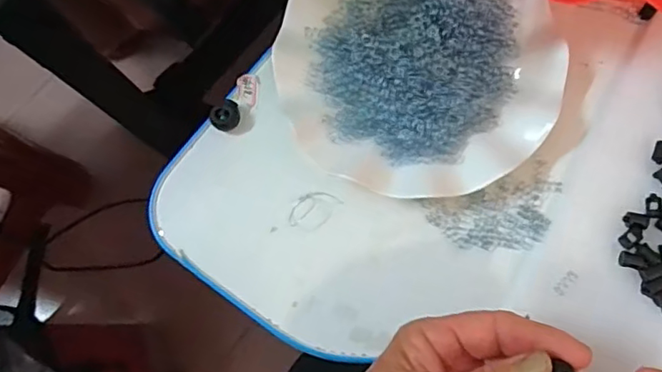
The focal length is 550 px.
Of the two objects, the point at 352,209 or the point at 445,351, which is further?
the point at 352,209

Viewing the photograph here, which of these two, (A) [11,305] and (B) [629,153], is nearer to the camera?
(B) [629,153]

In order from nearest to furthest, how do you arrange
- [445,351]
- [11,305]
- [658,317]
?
[445,351] → [658,317] → [11,305]

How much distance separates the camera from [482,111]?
0.337m

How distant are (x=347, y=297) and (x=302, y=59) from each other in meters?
0.153

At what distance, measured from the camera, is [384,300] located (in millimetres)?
332

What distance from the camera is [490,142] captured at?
0.333 meters

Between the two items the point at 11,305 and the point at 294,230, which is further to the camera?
the point at 11,305

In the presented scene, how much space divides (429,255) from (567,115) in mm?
134

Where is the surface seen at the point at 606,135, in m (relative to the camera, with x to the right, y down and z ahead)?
(0.182, -0.033, 0.335)

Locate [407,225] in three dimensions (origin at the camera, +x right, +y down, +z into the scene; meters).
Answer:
(0.049, 0.024, 0.338)

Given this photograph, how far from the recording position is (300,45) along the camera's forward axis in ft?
1.175

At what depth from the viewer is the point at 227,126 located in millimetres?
365

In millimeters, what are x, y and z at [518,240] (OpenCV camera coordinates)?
(117, 34, 328)

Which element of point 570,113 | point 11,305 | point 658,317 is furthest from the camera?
point 11,305

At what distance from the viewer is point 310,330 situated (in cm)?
33.3

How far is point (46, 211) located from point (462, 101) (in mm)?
881

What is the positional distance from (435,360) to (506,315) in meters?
0.041

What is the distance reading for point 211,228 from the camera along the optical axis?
35.6 cm

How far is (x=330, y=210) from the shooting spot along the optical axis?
1.138ft

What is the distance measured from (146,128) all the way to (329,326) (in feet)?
0.854

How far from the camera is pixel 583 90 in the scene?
349mm

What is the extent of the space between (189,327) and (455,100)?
0.784m
